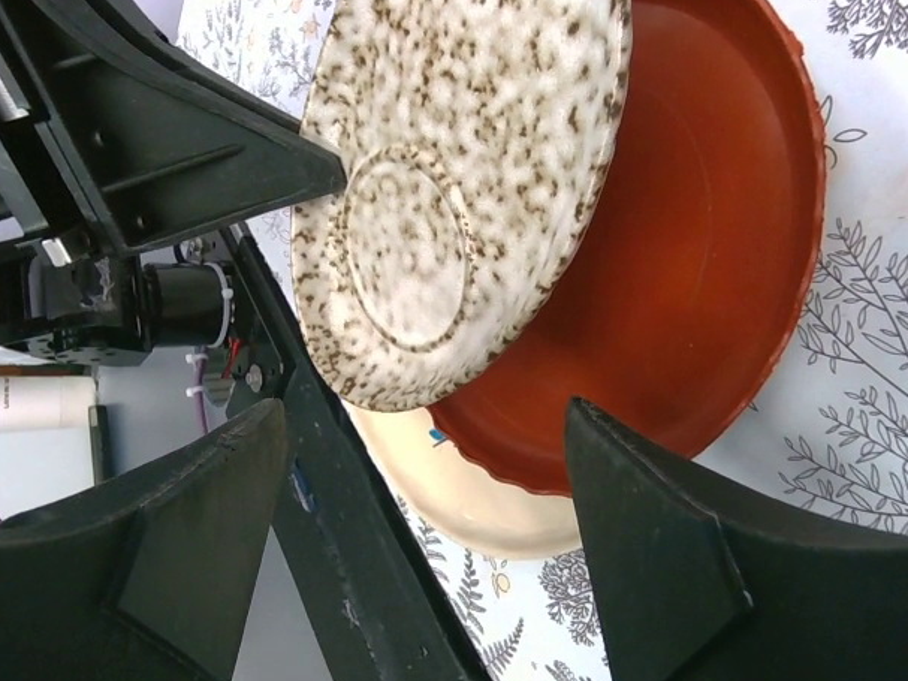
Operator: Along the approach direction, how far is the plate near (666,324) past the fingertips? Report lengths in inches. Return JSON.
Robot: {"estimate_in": 1.3}
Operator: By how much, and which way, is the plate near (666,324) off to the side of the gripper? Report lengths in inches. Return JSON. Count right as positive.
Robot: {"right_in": 2.8}
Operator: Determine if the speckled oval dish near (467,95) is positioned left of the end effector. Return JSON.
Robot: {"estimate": false}
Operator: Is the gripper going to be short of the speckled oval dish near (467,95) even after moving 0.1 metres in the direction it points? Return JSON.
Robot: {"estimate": false}
